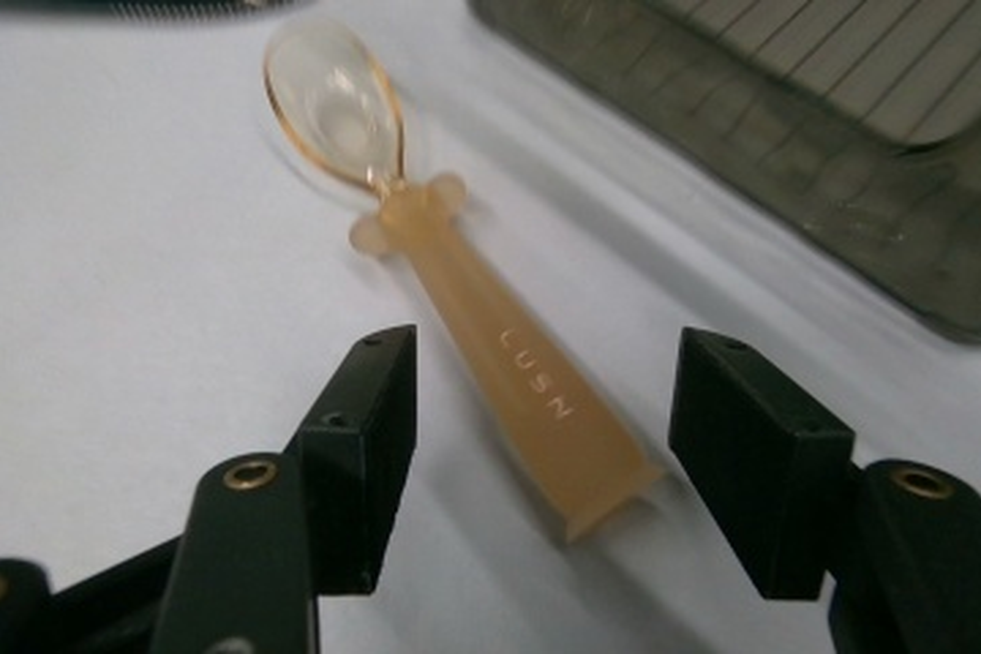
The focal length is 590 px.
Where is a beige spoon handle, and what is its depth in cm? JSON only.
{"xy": [589, 470], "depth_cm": 10.7}
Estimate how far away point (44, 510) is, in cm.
11.2
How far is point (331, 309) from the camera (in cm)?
12.7
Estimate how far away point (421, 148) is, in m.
0.144
